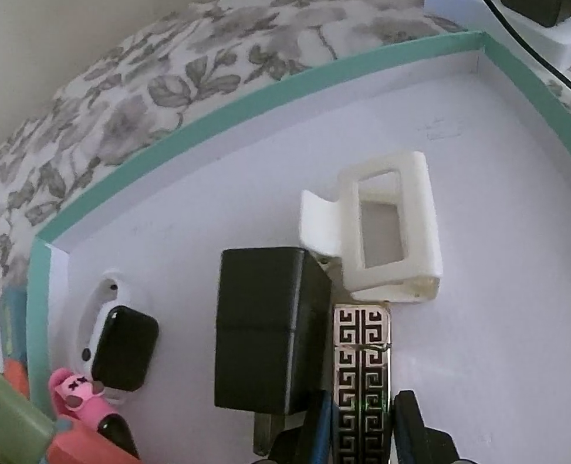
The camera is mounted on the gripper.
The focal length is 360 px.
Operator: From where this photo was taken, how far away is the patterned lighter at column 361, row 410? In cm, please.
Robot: Its depth is about 10.4 cm.
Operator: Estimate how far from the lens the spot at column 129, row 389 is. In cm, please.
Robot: It's about 14.4 cm away.
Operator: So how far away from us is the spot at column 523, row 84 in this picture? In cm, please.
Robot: Roughly 14.3 cm from the viewpoint.
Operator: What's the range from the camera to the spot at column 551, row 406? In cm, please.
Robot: About 9.4 cm from the camera.
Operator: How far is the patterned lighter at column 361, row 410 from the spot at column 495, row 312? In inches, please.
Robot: 2.5 in or so.
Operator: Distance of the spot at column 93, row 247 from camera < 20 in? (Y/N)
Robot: Y
